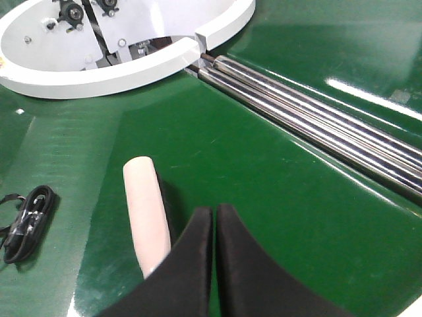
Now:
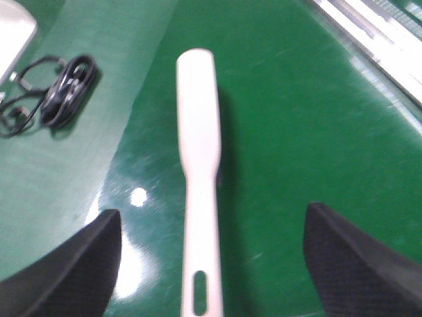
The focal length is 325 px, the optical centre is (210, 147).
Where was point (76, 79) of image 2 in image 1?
[36, 209]
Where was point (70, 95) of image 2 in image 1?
[31, 226]
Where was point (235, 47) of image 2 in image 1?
[175, 145]
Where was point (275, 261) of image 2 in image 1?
out of view
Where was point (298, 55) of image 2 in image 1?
[228, 139]
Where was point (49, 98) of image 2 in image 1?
[12, 234]
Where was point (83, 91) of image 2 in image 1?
[43, 219]
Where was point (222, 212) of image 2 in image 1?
hidden
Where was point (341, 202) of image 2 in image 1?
[293, 258]
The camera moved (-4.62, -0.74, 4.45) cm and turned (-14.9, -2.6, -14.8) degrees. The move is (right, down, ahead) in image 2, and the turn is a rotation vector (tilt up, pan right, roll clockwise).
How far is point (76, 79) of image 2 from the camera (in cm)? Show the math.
In image 1: (36, 209)
Lens distortion: small
Corrected for the turn = (36, 209) rotated by (14.9, 2.6, 14.8) degrees = (55, 81)
Shift in x = 55 − 76 = -21 px
Pixels from centre = 55 − 210 = -155 px
Depth = (focal length × move right − pixels from centre × move ahead) ÷ shift = (325 × (-4.62) − (-155) × 4.45) ÷ (-21) = (-1501.5 − (-689.75)) ÷ (-21) = -811.75 ÷ (-21) = 38.7 cm
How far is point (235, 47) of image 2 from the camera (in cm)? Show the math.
In image 1: (175, 145)
Lens distortion: small
Corrected for the turn = (175, 145) rotated by (14.9, 2.6, 14.8) degrees = (202, 52)
Shift in x = 202 − 235 = -33 px
Pixels from centre = 202 − 210 = -8 px
Depth = (focal length × move right − pixels from centre × move ahead) ÷ shift = (325 × (-4.62) − (-8) × 4.45) ÷ (-33) = (-1501.5 − (-35.6)) ÷ (-33) = -1465.9 ÷ (-33) = 44.4 cm
